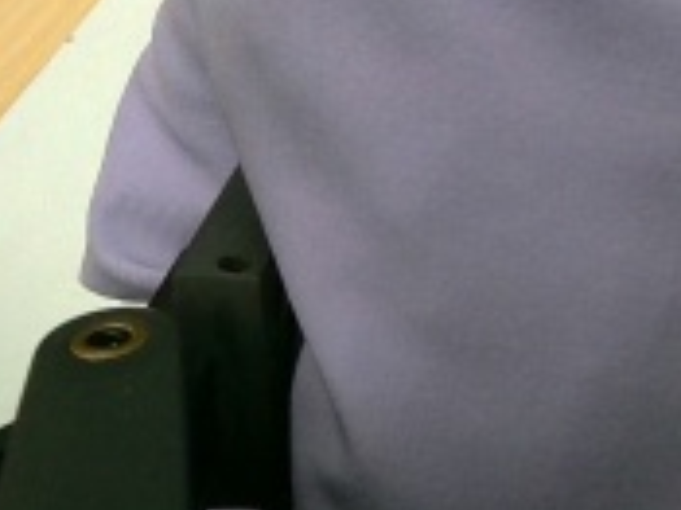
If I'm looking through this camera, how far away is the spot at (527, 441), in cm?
7.3 centimeters
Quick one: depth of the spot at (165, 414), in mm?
65 millimeters
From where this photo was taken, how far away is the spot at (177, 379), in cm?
6.9 centimeters
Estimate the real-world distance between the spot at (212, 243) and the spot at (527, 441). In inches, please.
1.4 inches
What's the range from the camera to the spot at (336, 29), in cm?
7.1 centimeters
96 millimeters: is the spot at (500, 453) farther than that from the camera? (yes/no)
no
